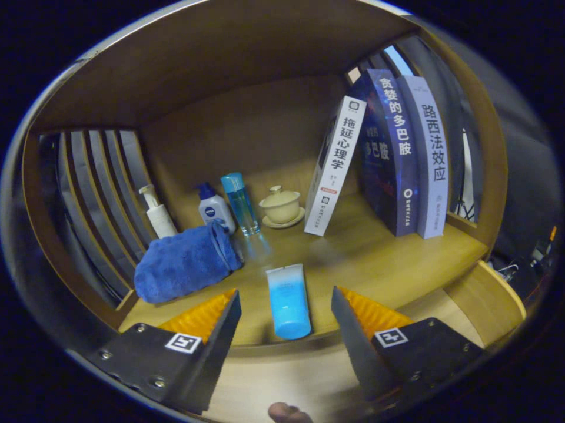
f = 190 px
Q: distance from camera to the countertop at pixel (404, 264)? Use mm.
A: 192 millimetres
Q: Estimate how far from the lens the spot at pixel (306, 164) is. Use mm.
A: 440 millimetres
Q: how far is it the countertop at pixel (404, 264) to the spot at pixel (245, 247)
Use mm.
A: 264 millimetres
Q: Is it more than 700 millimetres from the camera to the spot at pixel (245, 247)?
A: no
